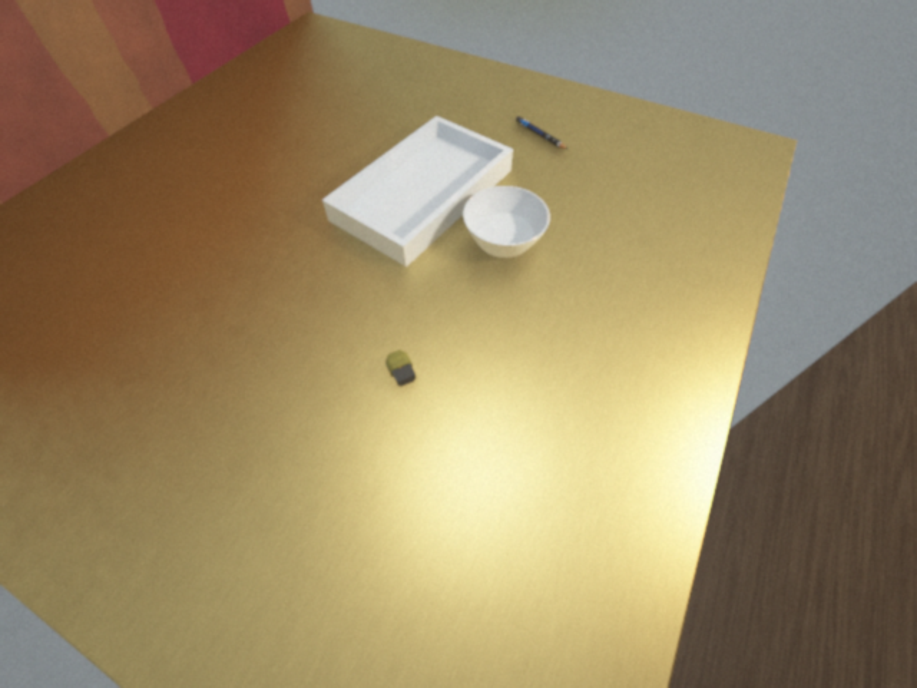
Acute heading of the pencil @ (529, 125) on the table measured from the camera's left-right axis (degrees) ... 49 deg
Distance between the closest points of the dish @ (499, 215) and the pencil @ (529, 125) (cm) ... 13.6 centimetres
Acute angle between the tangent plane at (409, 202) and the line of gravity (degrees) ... 90 deg
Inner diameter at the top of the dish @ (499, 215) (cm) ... 8.6 centimetres
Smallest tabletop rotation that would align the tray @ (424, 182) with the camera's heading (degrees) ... 37 deg
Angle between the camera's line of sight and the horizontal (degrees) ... 57 deg
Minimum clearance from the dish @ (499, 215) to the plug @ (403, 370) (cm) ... 14.0 centimetres
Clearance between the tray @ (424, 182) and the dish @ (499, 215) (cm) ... 1.5 centimetres
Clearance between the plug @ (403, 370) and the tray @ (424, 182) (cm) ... 11.0 centimetres
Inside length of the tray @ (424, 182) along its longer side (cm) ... 18.3 centimetres
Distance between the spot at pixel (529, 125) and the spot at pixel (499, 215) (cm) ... 18.1 centimetres
